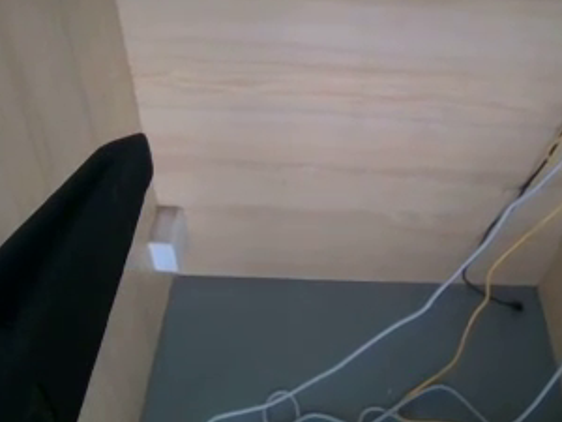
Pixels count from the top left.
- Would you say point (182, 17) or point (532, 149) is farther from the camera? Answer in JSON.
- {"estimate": "point (532, 149)"}
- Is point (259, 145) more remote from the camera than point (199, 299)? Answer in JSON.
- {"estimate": false}
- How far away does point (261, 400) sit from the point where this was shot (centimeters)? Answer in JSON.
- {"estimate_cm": 116.1}
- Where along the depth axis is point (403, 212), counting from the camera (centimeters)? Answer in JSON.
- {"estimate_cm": 112.7}
